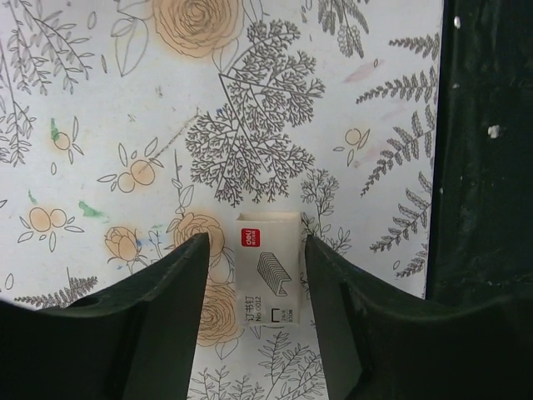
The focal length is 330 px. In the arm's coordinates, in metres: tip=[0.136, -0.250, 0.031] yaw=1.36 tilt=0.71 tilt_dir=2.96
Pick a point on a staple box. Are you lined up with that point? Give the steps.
Staple box: at (266, 271)
Where the gripper would land if lowered straight down: (256, 242)
Offset right in the image ≈ 0.005 m
Offset up in the image ≈ -0.013 m
Image right, in the arm's axes = (cos(yaw), sin(yaw)) = (cos(1.36), sin(1.36)) = (0.209, 0.978)
Image up, in the arm's axes = (-sin(yaw), cos(yaw)) = (-0.978, 0.209)
Move = offset right * image right + offset up * image up = 0.005 * (0.209, 0.978) + (-0.013) * (-0.978, 0.209) = (0.014, 0.002) m
New position = tip + move = (0.136, -0.250) + (0.014, 0.002) = (0.150, -0.248) m
Distance to move = sqrt(0.014^2 + 0.002^2) = 0.014 m
Lined up (within 0.02 m)? 0.014 < 0.02, so yes
